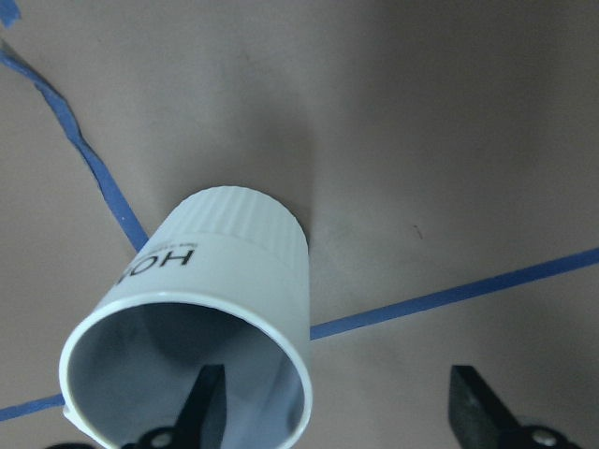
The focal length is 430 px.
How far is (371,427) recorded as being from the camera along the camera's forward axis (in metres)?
0.287

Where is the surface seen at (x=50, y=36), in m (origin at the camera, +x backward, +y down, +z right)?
(-0.183, -0.080, -0.107)

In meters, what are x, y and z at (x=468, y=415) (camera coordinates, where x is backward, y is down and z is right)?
(-0.131, 0.058, 0.050)

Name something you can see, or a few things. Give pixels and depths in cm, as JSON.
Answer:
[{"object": "cup", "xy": [234, 271], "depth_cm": 13.9}]

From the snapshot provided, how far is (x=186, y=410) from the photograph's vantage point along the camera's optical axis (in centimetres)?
11.9

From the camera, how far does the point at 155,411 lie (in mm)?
170

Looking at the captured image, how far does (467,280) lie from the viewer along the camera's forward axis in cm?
23.3

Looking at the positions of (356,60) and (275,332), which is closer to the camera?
(275,332)

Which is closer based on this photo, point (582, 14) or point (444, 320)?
point (582, 14)

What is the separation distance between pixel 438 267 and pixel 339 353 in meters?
0.079

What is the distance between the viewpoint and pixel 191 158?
20.6 cm

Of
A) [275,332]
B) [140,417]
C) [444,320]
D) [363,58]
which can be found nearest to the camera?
[275,332]

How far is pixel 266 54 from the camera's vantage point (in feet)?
0.606

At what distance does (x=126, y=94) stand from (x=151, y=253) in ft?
0.272

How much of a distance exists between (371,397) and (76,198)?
206 millimetres

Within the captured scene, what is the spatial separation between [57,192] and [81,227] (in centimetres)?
2.1

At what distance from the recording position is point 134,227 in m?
0.223

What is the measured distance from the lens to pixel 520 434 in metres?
0.107
